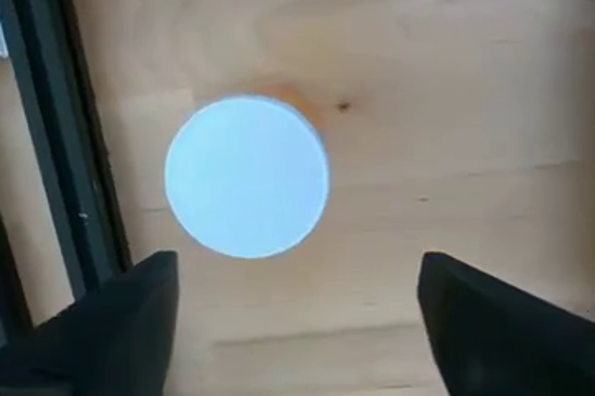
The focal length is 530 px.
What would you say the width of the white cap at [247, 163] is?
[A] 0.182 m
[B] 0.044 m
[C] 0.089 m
[B]
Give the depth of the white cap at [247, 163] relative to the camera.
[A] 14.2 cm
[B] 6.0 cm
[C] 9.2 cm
[A]
